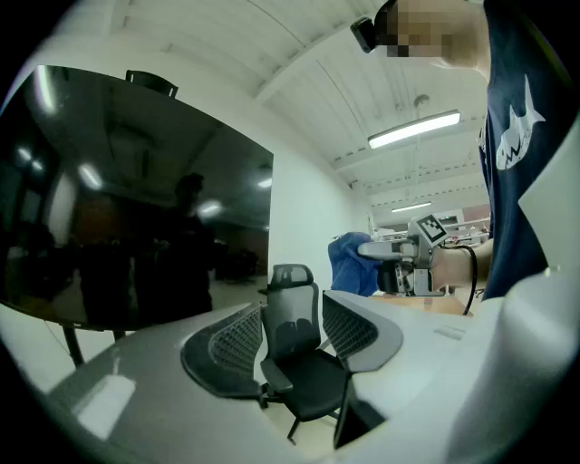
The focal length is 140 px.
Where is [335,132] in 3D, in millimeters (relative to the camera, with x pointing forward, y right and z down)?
(1668, 621, -1374)

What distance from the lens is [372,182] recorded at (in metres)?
2.913

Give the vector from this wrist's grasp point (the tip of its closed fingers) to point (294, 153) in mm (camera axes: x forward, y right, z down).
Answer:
(1364, 25, -932)

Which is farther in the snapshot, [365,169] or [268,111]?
[365,169]

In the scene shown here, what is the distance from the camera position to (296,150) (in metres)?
1.507

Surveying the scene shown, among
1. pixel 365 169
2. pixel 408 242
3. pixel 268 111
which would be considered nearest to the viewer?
pixel 408 242

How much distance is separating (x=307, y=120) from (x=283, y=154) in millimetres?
728

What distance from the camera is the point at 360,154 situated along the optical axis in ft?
6.488

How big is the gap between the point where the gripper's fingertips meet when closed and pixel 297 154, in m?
1.691

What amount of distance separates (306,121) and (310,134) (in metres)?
0.233

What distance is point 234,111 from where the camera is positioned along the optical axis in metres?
0.910

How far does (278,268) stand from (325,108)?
1.829m

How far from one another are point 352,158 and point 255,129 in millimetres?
1723

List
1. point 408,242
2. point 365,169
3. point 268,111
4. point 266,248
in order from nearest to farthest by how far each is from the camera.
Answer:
point 408,242 < point 266,248 < point 268,111 < point 365,169

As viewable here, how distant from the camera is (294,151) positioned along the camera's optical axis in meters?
1.478

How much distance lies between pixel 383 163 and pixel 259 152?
2664 mm

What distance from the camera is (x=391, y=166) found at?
222.4 centimetres

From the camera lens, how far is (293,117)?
145.2 cm

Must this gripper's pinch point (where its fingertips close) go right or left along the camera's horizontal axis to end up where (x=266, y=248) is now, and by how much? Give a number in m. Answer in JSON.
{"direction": "left", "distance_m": 0.113}

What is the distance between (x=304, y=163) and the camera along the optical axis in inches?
62.18

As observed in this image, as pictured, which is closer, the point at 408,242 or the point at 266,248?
the point at 408,242

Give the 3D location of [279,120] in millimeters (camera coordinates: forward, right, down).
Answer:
(1340, -146, -1268)

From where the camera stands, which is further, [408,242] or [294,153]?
[294,153]

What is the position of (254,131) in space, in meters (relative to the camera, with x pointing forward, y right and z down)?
(1.059, -0.342, -0.878)

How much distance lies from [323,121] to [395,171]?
1.988 meters

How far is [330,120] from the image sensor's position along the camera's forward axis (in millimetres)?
1476
